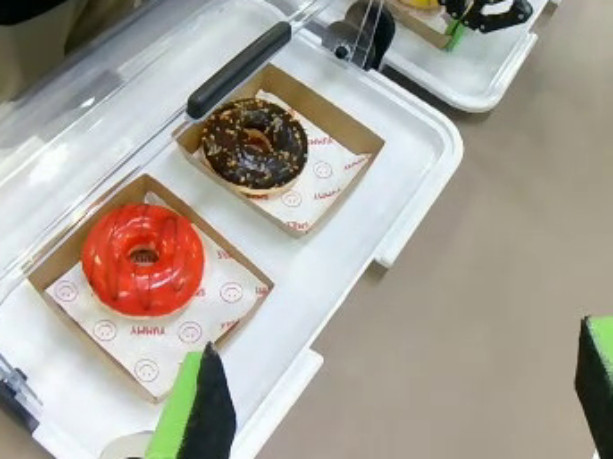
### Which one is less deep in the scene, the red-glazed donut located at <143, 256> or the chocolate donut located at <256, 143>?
The red-glazed donut

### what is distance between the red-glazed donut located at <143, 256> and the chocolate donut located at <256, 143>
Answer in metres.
Roughly 0.154 meters

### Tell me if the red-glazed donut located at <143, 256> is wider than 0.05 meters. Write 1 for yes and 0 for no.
1

